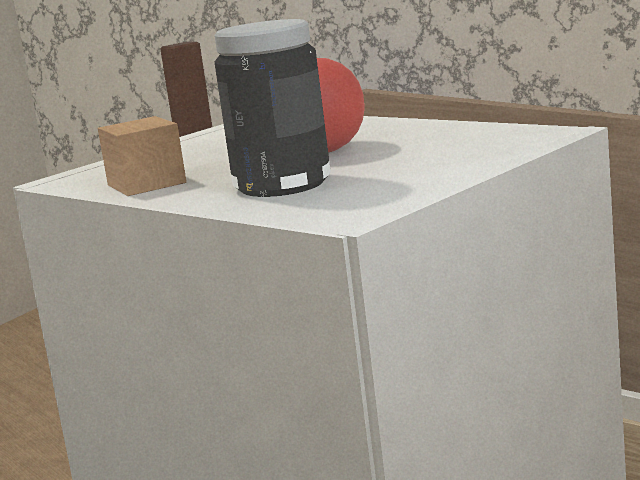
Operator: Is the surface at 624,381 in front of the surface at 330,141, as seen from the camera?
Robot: no
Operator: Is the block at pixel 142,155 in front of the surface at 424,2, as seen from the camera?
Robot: yes
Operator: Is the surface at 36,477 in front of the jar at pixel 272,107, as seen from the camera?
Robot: no
